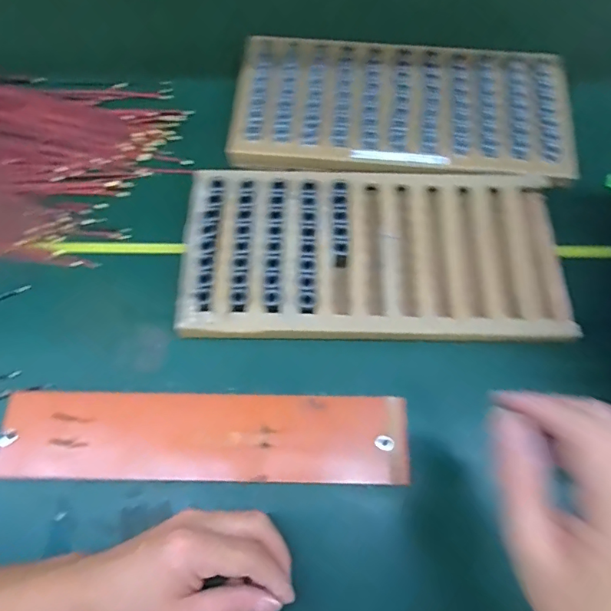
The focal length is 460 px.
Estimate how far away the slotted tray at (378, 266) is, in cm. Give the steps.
Opposite edges: (182, 256), (560, 261)
Real span ≈ 36.7 cm
Span in pixels = √((560 - 182)² + (261 - 256)²) = 378 px
Depth = focal length × real span / span in pixels = 460 × 36.7 / 378 = 44.7 cm
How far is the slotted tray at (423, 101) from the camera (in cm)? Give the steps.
Opposite edges: (234, 101), (572, 117)
Real span ≈ 37.8 cm
Span in pixels = √((572 - 234)² + (117 - 101)²) = 338 px
Depth = focal length × real span / span in pixels = 460 × 37.8 / 338 = 51.4 cm
